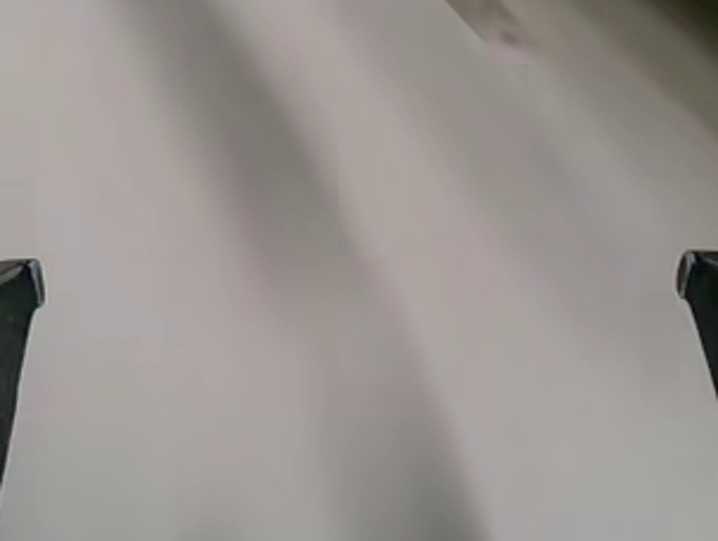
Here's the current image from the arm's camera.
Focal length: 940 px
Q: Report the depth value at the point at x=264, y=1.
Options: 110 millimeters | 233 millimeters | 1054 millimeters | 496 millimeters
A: 233 millimeters
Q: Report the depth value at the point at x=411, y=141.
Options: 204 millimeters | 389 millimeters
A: 204 millimeters
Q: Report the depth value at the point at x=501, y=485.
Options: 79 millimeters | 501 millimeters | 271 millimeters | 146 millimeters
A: 146 millimeters
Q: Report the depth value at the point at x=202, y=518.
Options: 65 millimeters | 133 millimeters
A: 133 millimeters
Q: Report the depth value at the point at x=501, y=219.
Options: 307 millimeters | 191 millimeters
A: 191 millimeters
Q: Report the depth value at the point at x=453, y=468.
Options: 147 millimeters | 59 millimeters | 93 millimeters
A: 147 millimeters
